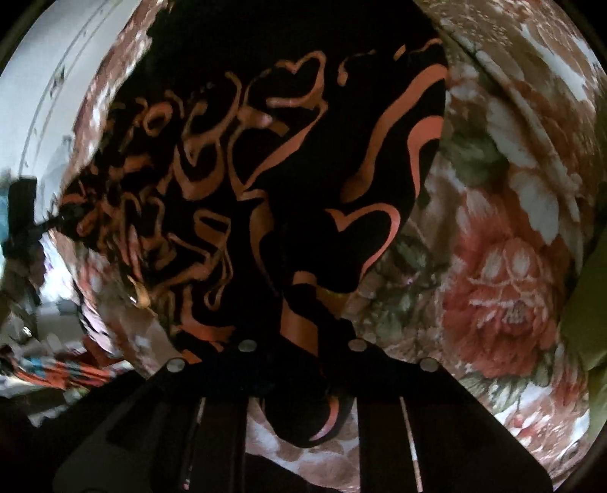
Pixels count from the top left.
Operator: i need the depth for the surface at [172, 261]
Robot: About 19.1 cm.
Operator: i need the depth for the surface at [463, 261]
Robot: About 13.5 cm.
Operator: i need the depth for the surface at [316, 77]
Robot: About 14.2 cm.
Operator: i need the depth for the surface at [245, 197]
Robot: About 16.3 cm.
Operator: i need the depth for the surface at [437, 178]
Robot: About 14.4 cm.
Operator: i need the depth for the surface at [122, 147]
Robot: About 24.5 cm.
